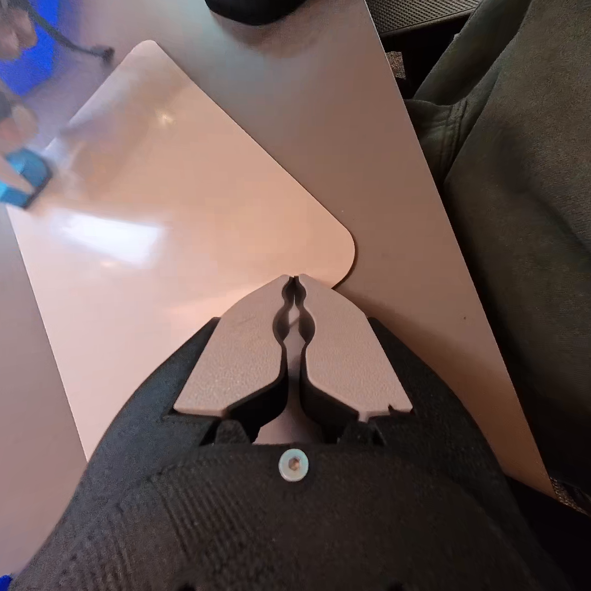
| the point at (429, 129) vs the point at (556, 528) depth delta (cm) | 6.9 |
| camera range to the point at (319, 544) (cm) | 4.0 |
| distance from camera to the point at (538, 476) (cm) | 10.2 |
| the point at (196, 400) vs the point at (31, 32) nearer camera | point at (196, 400) |
| the point at (221, 96) z distance from camera (cm) | 20.0 |
